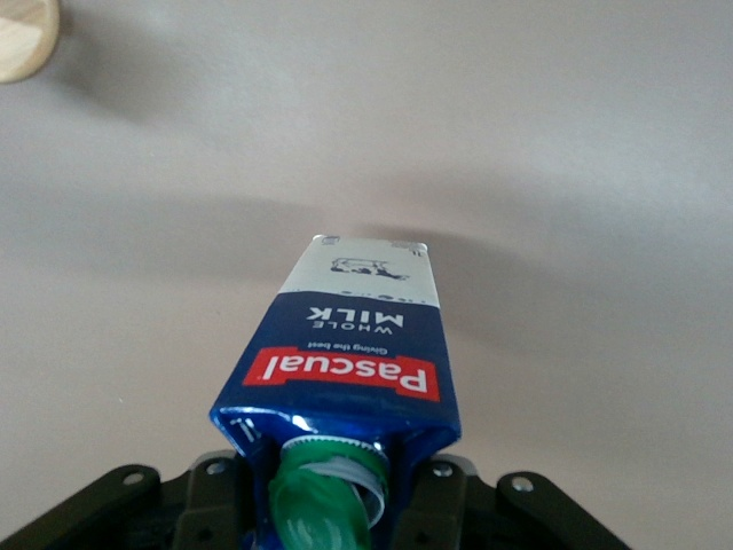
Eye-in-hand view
The estimated distance from the green cap at <326, 505> to the spot at pixel <86, 73> is 43.1 centimeters.
The camera's distance to the spot at pixel <86, 73> is greater than its distance to the spot at pixel <233, 471> by 26.5 centimeters.
The spot at pixel <458, 203> is at a depth of 41.8 centimeters.
Weighing the spot at pixel <372, 75> against the green cap at <326, 505> for camera distance, the nearer is the green cap at <326, 505>.
From the look of it, the spot at pixel <238, 182> is 41.0 centimeters from the camera.
